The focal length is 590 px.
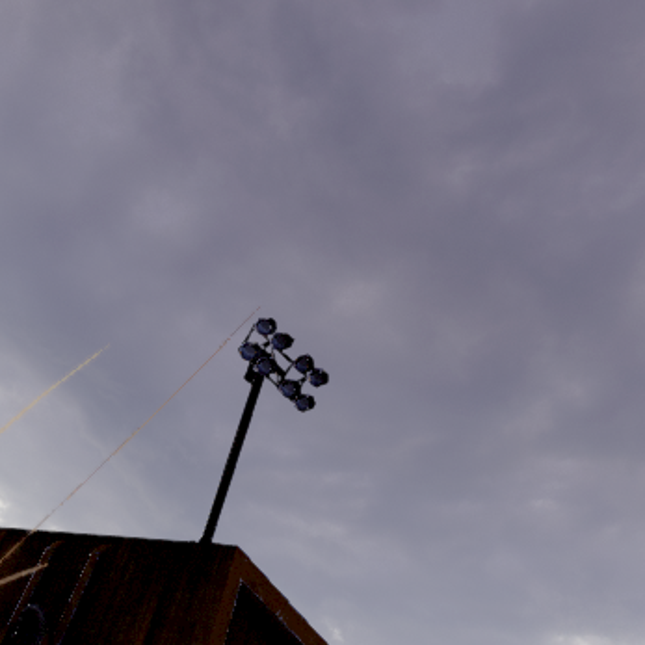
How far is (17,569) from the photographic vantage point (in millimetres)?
2982

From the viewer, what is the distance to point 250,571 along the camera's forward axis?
8.87 feet

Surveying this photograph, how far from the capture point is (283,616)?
9.59 feet

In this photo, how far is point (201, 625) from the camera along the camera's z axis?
2.43 meters

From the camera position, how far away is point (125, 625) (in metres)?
2.54

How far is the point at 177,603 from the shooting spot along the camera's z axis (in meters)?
2.53

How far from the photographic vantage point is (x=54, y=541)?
3.03 meters

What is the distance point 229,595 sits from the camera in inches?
99.8
